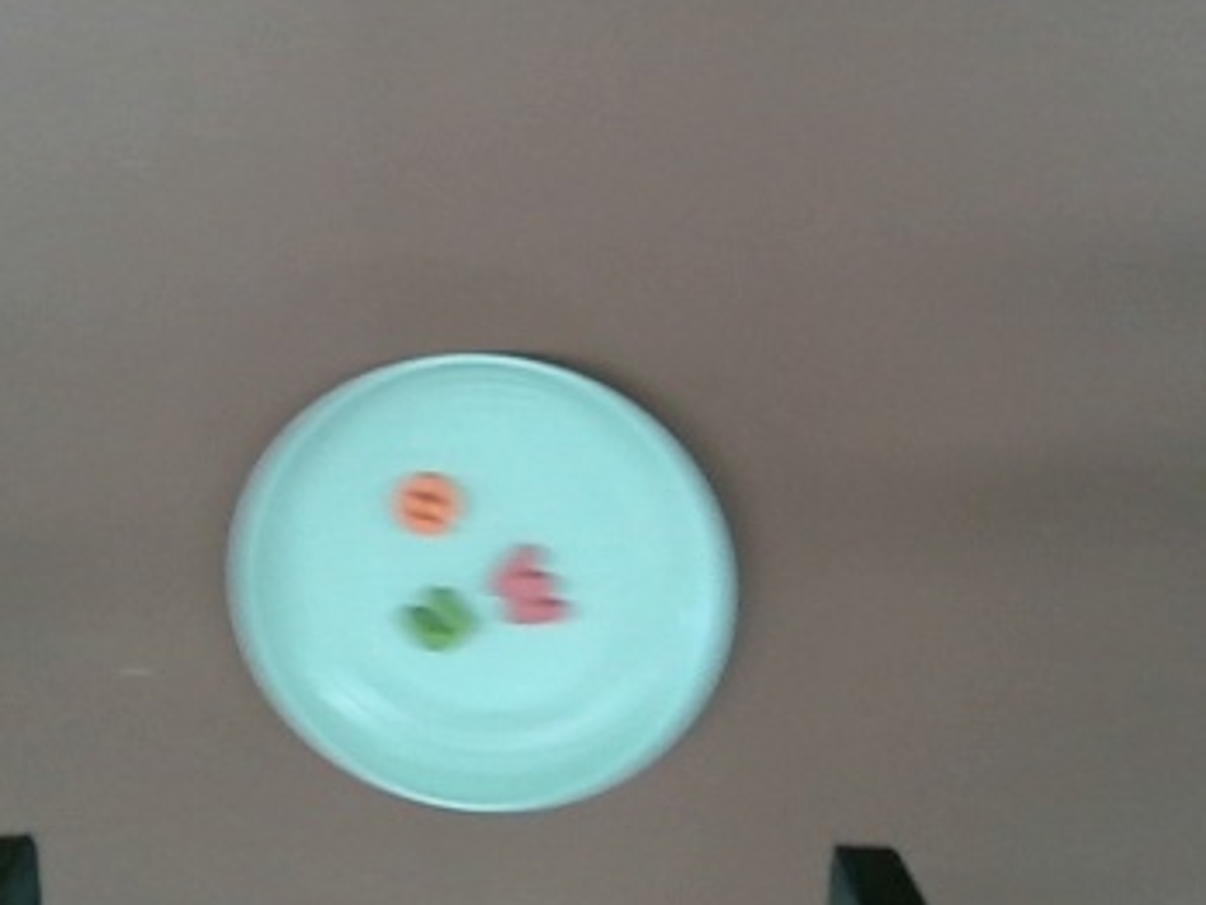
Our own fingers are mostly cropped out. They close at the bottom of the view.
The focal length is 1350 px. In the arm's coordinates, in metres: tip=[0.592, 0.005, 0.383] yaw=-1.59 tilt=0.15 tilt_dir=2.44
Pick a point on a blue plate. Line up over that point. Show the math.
Blue plate: pixel (476, 563)
Going straight down, the gripper lands at: (587, 317)
Gap right in the image ≈ -0.046 m
Gap up in the image ≈ -0.104 m
Image right, in the arm's axes = (cos(yaw), sin(yaw)) = (cos(-1.59), sin(-1.59)) = (-0.019, -1.000)
Image up, in the arm's axes = (-sin(yaw), cos(yaw)) = (1.000, -0.019)
Move = gap right × image right + gap up × image up = -0.046 × (-0.019, -1.000) + (-0.104) × (1.000, -0.019) = (-0.103, 0.048) m
Goal = tip + move = (0.592, 0.005) + (-0.103, 0.048) = (0.489, 0.053) m
Length of the move = √((-0.103)² + 0.048²) = 0.114 m
Already lined up (within 0.02 m)? 0.114 ≥ 0.02, so no
